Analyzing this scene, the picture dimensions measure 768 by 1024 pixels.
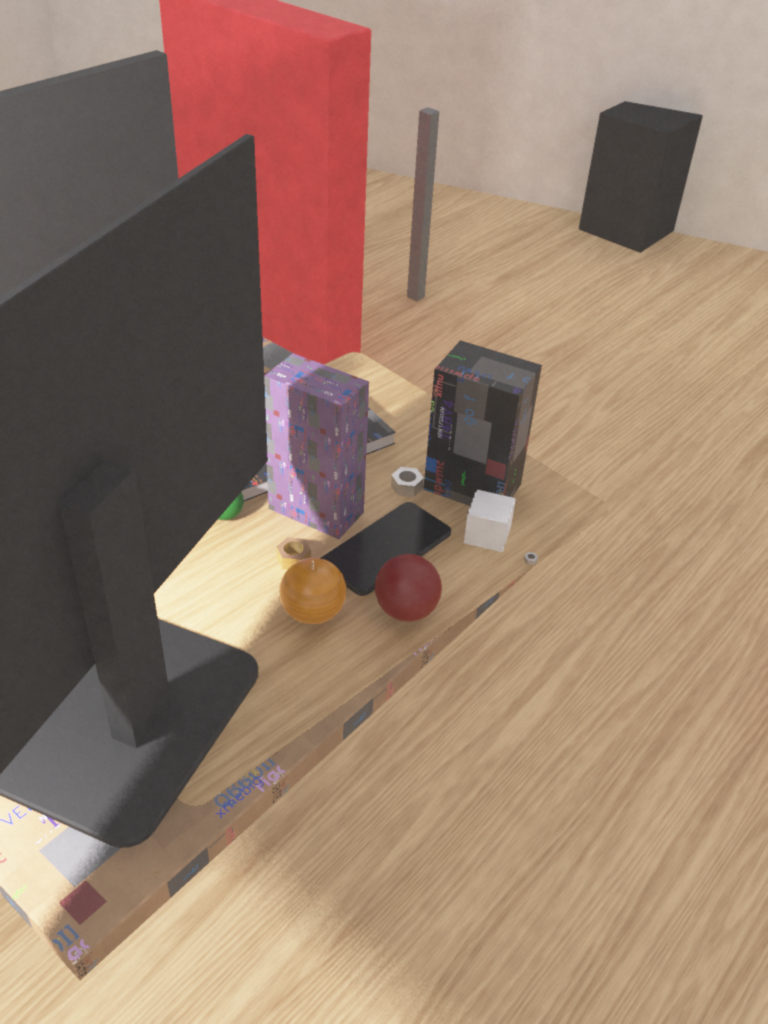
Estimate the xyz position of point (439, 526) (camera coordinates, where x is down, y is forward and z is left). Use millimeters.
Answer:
(16, 1094, -61)

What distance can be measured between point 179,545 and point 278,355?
0.535 meters

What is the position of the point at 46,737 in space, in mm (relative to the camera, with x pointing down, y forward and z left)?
(196, 863, 293)

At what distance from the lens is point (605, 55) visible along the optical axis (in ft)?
11.544

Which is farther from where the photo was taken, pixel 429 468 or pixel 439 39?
pixel 439 39

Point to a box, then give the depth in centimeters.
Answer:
[479,422], 105.7 centimeters

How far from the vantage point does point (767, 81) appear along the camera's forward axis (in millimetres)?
3373

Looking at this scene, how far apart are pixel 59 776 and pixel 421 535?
0.445 m

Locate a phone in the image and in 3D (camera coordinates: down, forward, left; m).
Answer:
[386,544], at (0.035, 1.069, -0.003)

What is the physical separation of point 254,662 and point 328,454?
0.737 ft

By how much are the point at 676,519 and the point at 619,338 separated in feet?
2.871

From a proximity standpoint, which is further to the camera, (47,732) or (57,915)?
(47,732)

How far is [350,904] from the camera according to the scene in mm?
1728

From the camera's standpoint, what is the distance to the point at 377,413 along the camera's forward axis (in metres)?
1.263

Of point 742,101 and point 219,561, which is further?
point 742,101

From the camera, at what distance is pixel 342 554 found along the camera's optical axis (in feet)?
3.458

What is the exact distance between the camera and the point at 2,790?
822 millimetres

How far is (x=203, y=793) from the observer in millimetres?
840

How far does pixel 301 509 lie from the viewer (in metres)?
1.086
